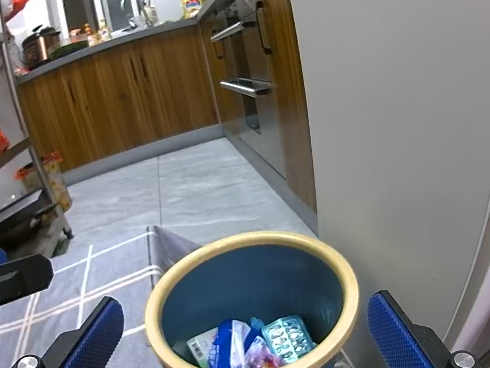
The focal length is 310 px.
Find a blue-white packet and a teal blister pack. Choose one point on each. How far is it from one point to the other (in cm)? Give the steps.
Blue-white packet: at (234, 344), depth ≈ 42.4 cm
Teal blister pack: at (289, 338), depth ≈ 45.8 cm
Offset in the image plane ≈ 8.6 cm
Depth offset = 45.8 − 42.4 = 3.4 cm
Distance = √(offset in the image plane² + depth offset²) = √(8.6² + 3.4²) = 9.2 cm
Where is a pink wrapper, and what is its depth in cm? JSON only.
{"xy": [264, 354], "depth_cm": 42.1}
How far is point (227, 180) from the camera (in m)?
1.332
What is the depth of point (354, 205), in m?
0.364
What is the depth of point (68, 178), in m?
1.734
